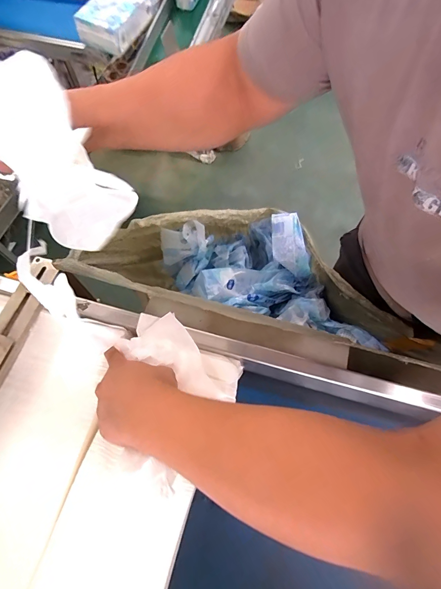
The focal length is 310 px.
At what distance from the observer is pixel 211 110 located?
0.389 metres

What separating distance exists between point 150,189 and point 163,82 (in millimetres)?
1446

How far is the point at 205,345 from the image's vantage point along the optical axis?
0.471 m

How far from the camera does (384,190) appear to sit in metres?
0.299

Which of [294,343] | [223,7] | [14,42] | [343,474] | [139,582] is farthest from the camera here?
[223,7]

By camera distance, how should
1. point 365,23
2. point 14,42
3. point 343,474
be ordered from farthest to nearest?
1. point 14,42
2. point 365,23
3. point 343,474

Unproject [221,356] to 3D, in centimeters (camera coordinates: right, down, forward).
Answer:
(0.2, 9.4, 46.5)

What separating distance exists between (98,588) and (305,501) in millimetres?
351

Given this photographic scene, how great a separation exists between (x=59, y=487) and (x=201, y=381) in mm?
232

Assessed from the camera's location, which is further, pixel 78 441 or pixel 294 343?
pixel 294 343

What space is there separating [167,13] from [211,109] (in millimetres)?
1582

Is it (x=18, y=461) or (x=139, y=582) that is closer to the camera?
(x=139, y=582)

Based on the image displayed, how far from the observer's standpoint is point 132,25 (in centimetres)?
120.5

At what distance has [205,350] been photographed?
465 mm

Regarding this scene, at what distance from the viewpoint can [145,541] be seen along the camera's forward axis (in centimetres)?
39.4

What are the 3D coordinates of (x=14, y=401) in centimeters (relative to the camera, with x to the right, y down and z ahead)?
(-30.9, 16.0, 46.1)

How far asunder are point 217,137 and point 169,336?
28.7cm

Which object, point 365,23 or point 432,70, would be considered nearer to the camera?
point 432,70

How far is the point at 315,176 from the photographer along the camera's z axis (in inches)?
76.01

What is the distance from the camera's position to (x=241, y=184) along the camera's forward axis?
6.351 feet

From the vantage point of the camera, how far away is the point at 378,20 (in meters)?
0.215

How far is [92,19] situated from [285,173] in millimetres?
1221

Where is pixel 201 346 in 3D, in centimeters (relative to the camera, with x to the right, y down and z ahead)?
(-2.8, 7.9, 46.7)
